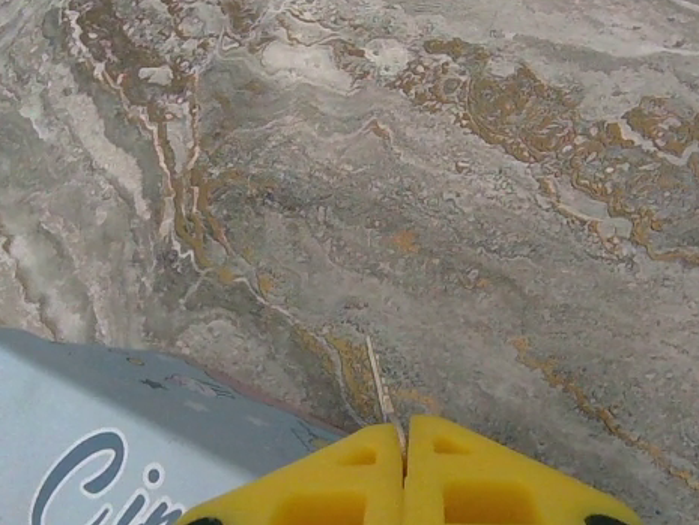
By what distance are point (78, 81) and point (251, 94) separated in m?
0.082

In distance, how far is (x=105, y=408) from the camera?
0.388ft

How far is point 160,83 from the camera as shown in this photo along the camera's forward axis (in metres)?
0.228

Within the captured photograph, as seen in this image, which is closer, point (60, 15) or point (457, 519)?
point (457, 519)

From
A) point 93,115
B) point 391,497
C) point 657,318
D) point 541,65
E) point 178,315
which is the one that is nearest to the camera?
point 391,497

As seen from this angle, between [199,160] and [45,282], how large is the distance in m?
0.074

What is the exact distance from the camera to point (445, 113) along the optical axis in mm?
185

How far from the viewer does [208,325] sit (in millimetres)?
199

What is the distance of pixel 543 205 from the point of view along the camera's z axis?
168mm

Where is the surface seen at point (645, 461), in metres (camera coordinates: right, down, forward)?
(0.076, 0.051, 0.146)

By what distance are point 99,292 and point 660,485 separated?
0.188 metres

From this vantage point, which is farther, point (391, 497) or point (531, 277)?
point (531, 277)

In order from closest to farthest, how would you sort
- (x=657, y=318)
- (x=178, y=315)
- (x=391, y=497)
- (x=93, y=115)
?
(x=391, y=497) → (x=657, y=318) → (x=178, y=315) → (x=93, y=115)

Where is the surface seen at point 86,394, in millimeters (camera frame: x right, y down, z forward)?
(-52, 26, 121)

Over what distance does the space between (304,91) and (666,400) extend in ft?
0.488

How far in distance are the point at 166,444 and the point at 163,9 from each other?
18.8 centimetres

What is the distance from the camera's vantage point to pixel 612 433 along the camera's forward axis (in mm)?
150

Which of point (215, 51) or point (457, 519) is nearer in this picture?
point (457, 519)

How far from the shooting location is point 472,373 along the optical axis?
0.166m

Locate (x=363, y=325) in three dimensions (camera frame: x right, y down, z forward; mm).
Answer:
(4, 19, 180)

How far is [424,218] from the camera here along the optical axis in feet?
0.591

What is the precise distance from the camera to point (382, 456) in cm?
8.1

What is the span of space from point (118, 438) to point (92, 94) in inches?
6.72
